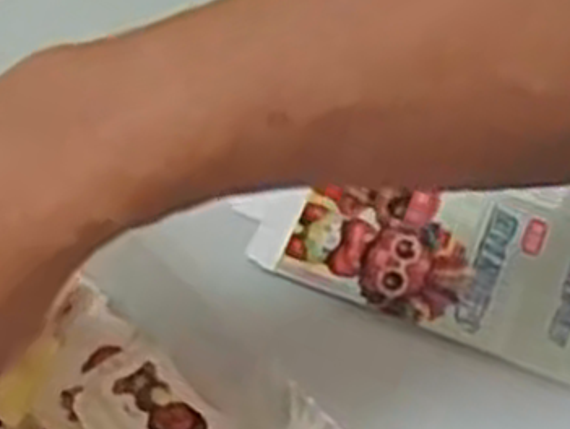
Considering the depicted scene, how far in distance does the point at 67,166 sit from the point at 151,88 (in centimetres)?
2.8

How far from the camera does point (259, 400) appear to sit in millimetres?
443

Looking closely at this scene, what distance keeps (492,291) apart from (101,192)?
210 millimetres

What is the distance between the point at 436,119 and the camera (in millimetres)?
311

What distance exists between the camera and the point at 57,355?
17.71 inches

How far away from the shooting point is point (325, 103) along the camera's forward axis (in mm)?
302

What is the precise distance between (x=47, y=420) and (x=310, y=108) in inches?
7.23

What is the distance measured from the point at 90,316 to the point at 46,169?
6.37 inches

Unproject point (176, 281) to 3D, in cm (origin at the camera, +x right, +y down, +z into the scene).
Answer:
(-4.0, 2.4, 46.9)

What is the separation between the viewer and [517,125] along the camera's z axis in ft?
1.031

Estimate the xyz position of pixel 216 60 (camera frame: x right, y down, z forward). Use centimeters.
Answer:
(-1.6, -3.7, 30.8)

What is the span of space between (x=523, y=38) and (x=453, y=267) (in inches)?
7.50

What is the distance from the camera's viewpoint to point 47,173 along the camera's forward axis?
30.4 centimetres

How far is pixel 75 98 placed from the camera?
0.305 meters

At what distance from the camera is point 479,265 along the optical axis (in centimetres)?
48.0

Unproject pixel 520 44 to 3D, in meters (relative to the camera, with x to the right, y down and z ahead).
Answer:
(0.053, -0.039, 0.299)

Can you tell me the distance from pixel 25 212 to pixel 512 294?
225mm

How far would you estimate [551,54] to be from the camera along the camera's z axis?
11.82 inches
